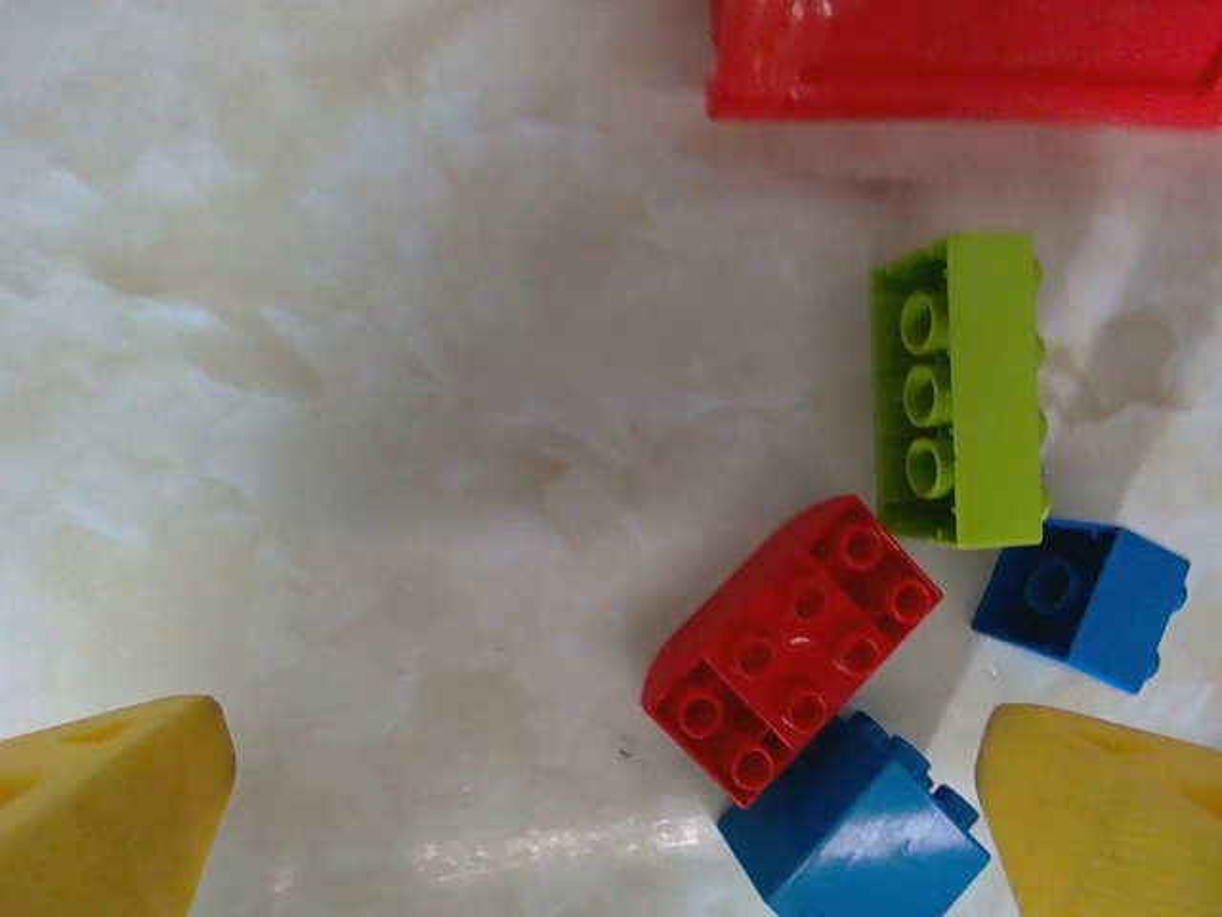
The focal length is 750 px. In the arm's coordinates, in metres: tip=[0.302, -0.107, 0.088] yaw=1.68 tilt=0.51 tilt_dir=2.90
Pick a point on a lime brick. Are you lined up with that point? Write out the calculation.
Lime brick: at (961, 388)
Spot straight below the gripper: (539, 625)
Offset right in the picture: about 0.080 m
Offset up in the picture: about 0.052 m
Picture right, in the arm's axes = (cos(yaw), sin(yaw)) = (cos(1.68), sin(1.68)) = (-0.109, 0.994)
Picture up, in the arm's axes = (-sin(yaw), cos(yaw)) = (-0.994, -0.109)
Move = offset right * picture right + offset up * picture up = 0.080 * (-0.109, 0.994) + 0.052 * (-0.994, -0.109) = (-0.060, 0.074) m
Goal = tip + move = (0.302, -0.107) + (-0.060, 0.074) = (0.242, -0.033) m
Length of the move = sqrt((-0.060)^2 + 0.074^2) = 0.095 m
Lined up (within 0.02 m)? 0.095 >= 0.02, so no
